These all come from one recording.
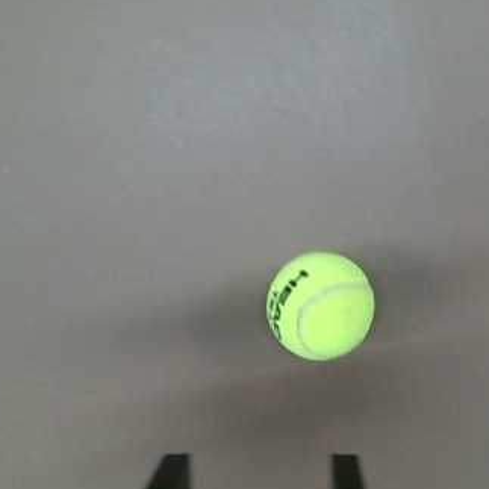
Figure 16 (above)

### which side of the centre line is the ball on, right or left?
right

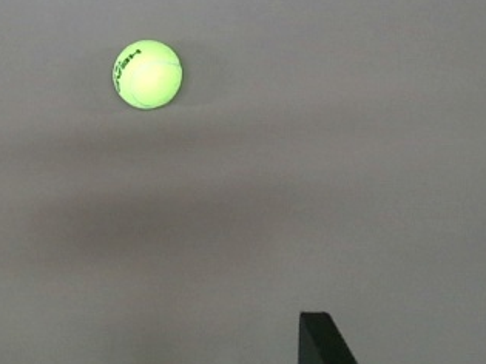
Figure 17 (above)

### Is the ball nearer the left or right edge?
left

